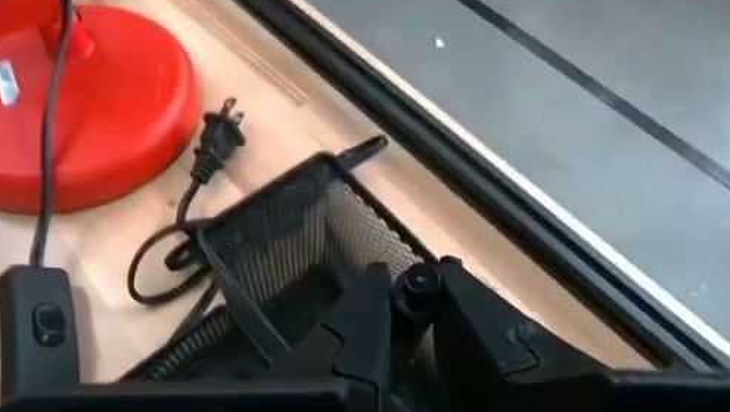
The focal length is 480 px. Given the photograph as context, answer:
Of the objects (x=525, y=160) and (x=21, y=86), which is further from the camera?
(x=525, y=160)

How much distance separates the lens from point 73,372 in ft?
0.656

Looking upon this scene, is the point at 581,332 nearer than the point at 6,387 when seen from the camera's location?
No

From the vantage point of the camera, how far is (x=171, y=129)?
0.269m

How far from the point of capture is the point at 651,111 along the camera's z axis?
1.624m

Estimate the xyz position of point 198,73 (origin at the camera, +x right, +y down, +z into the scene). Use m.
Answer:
(-0.112, -0.089, 0.319)

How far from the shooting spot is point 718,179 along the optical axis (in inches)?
58.84

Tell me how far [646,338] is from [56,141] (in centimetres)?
32.4

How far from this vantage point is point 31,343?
197 millimetres

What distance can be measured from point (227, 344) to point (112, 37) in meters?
0.207

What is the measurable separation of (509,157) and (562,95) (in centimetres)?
37.4

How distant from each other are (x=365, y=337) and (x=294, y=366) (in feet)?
0.040

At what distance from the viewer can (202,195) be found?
26.9 cm

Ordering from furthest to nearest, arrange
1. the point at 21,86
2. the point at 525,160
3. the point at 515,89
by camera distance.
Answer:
the point at 515,89 > the point at 525,160 > the point at 21,86

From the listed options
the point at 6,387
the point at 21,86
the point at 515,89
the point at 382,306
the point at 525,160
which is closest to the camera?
the point at 382,306

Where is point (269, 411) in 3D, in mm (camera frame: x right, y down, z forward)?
(-7, 15, 35)

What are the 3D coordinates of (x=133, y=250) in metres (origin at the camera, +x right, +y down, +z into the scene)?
(-0.121, 0.023, 0.248)

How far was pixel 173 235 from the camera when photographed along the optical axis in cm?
25.4

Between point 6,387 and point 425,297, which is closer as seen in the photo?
point 425,297

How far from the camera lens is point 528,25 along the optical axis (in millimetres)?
1799

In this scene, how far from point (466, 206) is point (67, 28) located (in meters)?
0.245

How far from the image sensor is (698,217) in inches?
55.41

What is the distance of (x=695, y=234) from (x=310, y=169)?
154.7cm
